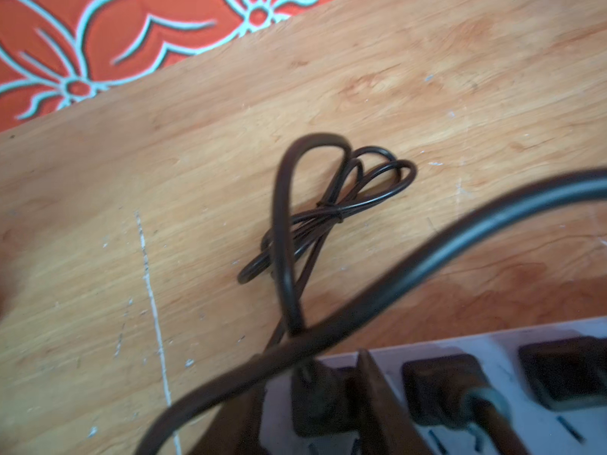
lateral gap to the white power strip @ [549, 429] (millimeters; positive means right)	+75
